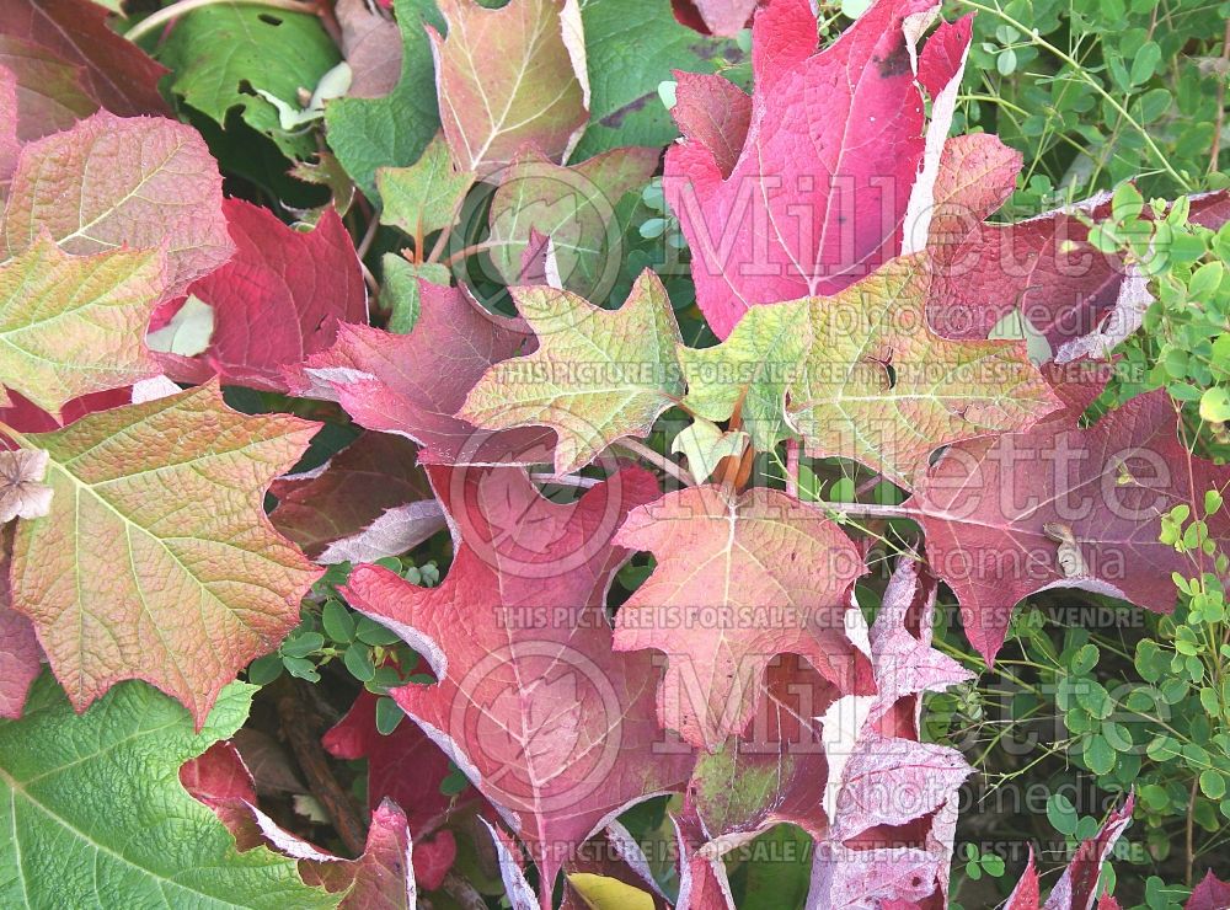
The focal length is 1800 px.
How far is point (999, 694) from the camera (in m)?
0.735
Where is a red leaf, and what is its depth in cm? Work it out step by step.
Location: (531, 659)
Opposite edges: (480, 471), (579, 844)
Apparent size = √((579 - 480)² + (844 - 471)²) = 386 px
Real size ≈ 14.5 cm
Depth = focal length · real size / apparent size = 1800 · 14.5 / 386 = 67.6 cm
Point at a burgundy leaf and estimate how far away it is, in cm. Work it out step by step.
Location: (424, 380)
Opposite edges: (309, 358), (552, 434)
Apparent size = √((552 - 309)² + (434 - 358)²) = 255 px
Real size ≈ 9.5 cm
Depth = focal length · real size / apparent size = 1800 · 9.5 / 255 = 67.1 cm
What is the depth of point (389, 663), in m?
0.710
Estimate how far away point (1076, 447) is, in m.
0.690
